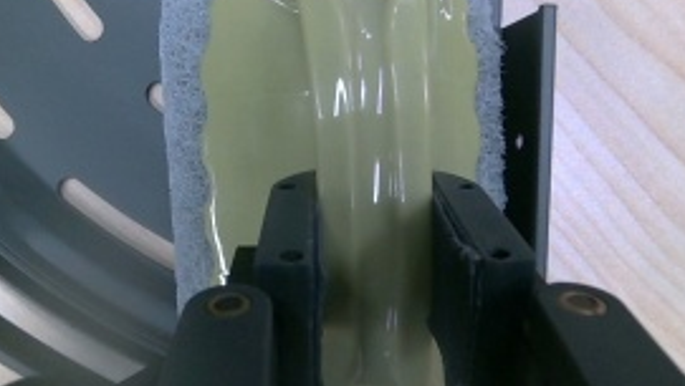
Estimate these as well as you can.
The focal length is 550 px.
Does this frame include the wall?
no
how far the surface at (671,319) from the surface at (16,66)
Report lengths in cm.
approximately 22 cm
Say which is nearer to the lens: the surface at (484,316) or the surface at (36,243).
the surface at (484,316)
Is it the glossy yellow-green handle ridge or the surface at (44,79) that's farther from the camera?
the surface at (44,79)
